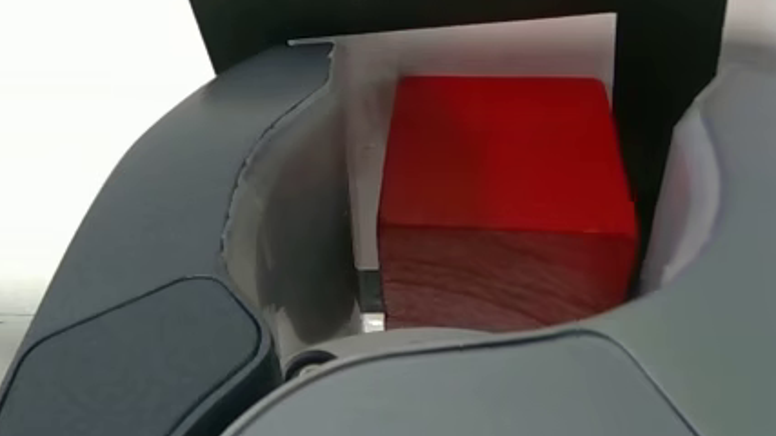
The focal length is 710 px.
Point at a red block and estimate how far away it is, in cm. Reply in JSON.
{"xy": [507, 209], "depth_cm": 11.3}
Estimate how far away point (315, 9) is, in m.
0.136
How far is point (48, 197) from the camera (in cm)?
18.4
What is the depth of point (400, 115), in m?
0.134
